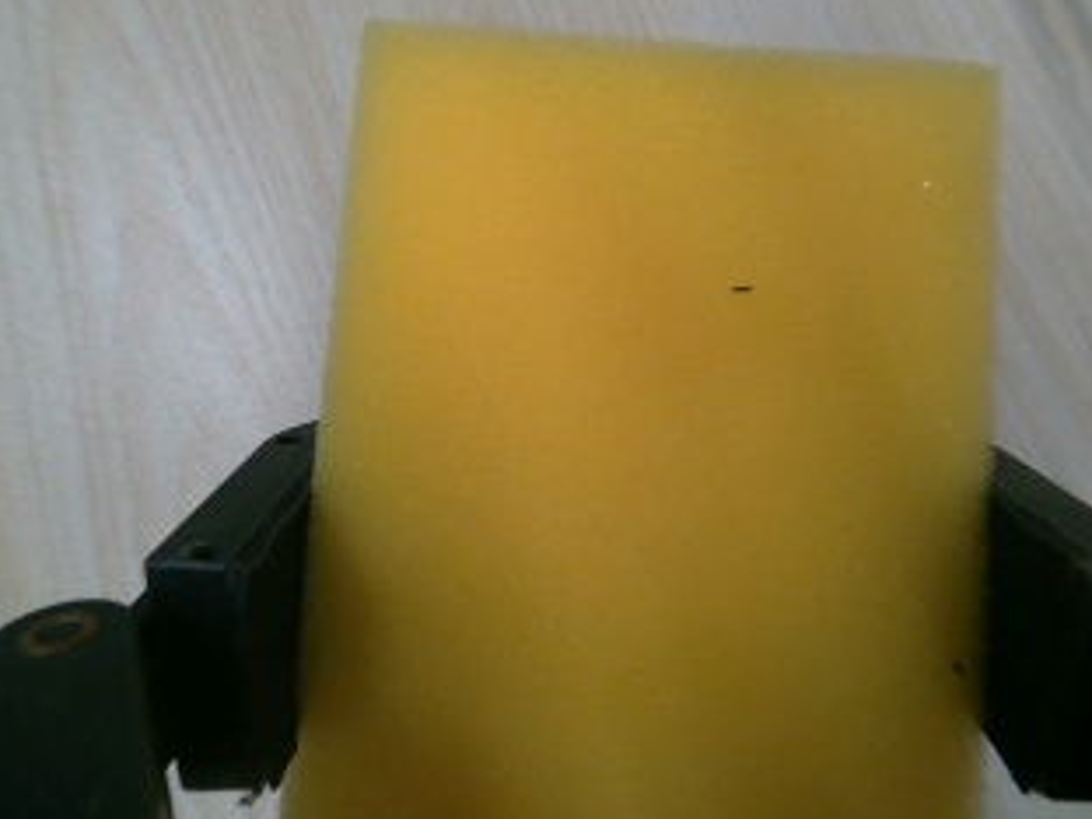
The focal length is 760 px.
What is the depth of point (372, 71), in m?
0.076
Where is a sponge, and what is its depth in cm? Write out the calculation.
Position in the image: (642, 607)
Opposite edges: (322, 424), (983, 446)
Size in pixels = √((983 - 322)² + (446 - 424)²) = 661 px
True size ≈ 6.7 cm
Distance = focal length × true size / size in pixels = 760 × 6.7 / 661 = 7.7 cm
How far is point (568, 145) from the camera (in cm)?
7.5
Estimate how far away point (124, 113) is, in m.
0.126
